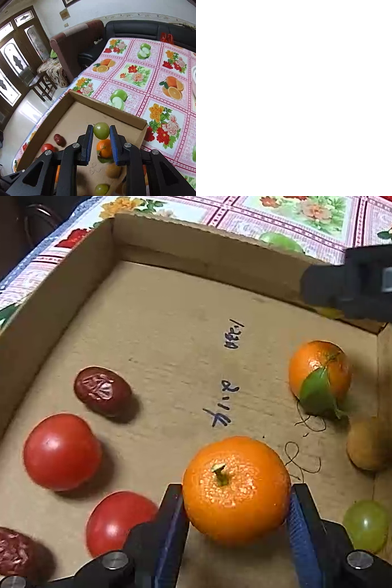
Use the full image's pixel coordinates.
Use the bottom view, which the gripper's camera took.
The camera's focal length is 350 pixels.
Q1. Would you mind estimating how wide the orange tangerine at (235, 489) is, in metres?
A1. The orange tangerine at (235, 489) is approximately 0.035 m in width.

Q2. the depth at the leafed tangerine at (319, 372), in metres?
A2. The leafed tangerine at (319, 372) sits 0.163 m from the camera.

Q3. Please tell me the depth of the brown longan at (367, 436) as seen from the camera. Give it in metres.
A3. The brown longan at (367, 436) is at a depth of 0.162 m.

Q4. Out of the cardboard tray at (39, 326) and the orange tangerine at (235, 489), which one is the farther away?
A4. In terms of distance to the camera, between the cardboard tray at (39, 326) and the orange tangerine at (235, 489) the larger belongs to the cardboard tray.

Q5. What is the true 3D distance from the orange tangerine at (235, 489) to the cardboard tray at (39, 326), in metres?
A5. Taking depth into account, the orange tangerine at (235, 489) and the cardboard tray at (39, 326) are 0.140 m apart.

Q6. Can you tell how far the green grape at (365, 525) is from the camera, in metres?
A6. The range from the camera to the green grape at (365, 525) is 0.141 m.

